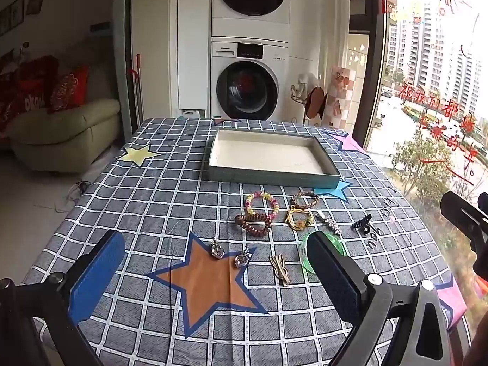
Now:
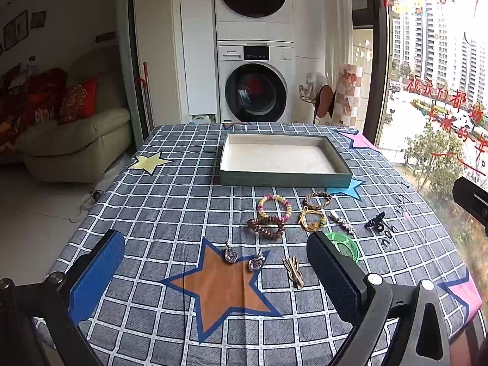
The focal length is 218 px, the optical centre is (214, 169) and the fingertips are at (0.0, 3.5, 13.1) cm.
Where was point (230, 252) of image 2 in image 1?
[217, 247]
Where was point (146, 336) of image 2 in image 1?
[133, 330]
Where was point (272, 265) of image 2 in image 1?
[258, 262]
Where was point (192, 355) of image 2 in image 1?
[178, 350]
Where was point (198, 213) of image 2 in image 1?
[185, 207]
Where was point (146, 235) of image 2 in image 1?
[133, 227]
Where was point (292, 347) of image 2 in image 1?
[277, 344]
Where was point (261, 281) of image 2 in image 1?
[248, 277]
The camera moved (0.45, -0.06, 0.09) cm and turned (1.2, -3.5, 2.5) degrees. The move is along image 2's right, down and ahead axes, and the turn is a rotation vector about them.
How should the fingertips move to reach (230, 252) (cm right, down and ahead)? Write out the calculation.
In image 1: (217, 247)
Lens distortion: small
Without the rotation = (217, 247) rotated by (-1.2, 3.5, -2.5) degrees = (234, 252)
Parallax in x = 234 − 230 = 4 px, too small to triangulate
Depth ≈ 30.8 cm
Right of the camera ≈ 2.4 cm
Down from the camera ≈ 12.3 cm
Offset = (right, down, depth) − fingertips = (2.4, 12.3, 30.8) − (0.0, 3.5, 13.1) = (2.4, 8.8, 17.7) cm
Between the fingers? no
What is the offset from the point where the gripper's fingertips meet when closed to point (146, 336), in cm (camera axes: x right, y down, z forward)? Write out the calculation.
In image 1: (133, 330)
Lens distortion: too large to triangulate
Depth ≈ 19.6 cm
Right of the camera ≈ -8.2 cm
Down from the camera ≈ 20.2 cm
Offset = (right, down, depth) − fingertips = (-8.2, 20.2, 19.6) − (0.0, 3.5, 13.1) = (-8.2, 16.7, 6.5) cm
Between the fingers? no
